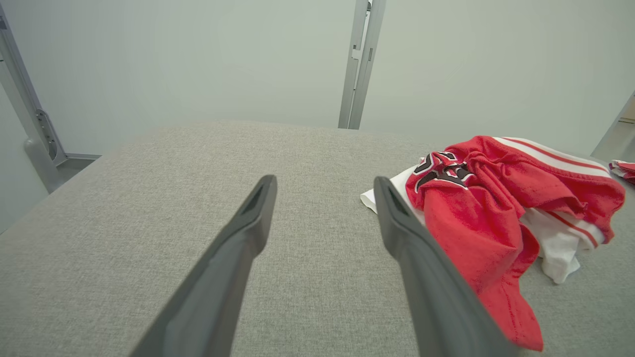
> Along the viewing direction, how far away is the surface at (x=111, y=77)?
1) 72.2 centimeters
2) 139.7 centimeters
1
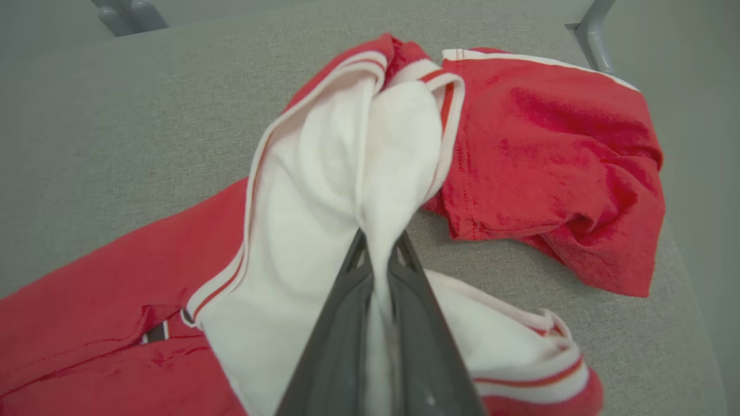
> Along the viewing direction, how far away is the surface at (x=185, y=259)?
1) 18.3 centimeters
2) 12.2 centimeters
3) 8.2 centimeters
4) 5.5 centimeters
1
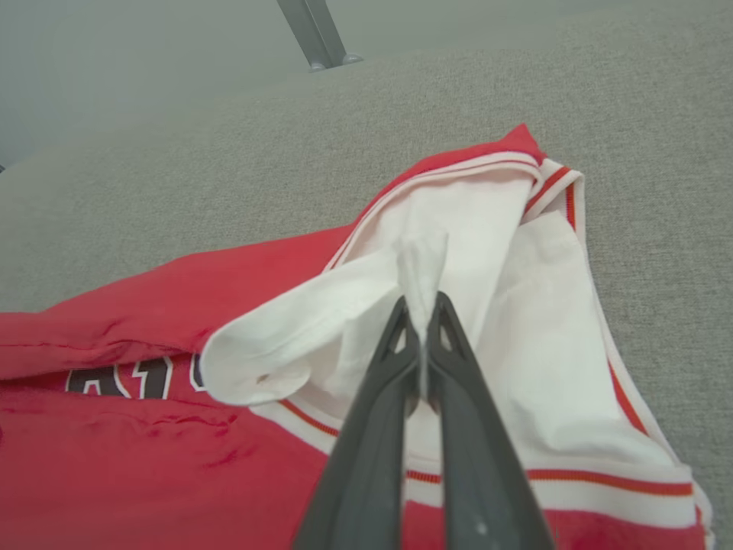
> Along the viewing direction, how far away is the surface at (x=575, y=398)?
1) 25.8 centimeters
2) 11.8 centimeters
2
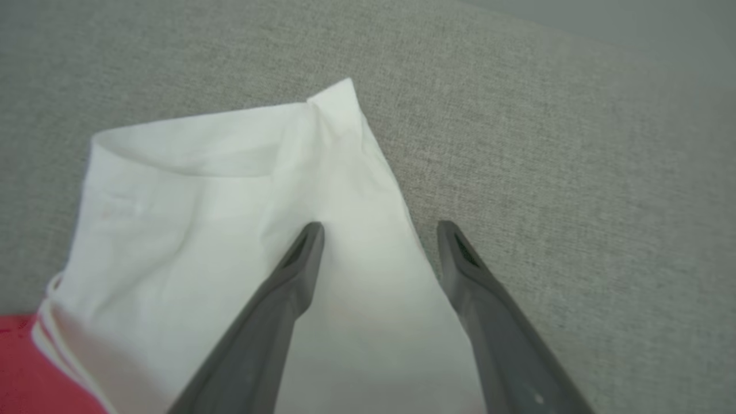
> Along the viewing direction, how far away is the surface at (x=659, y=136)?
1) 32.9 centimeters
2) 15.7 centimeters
2
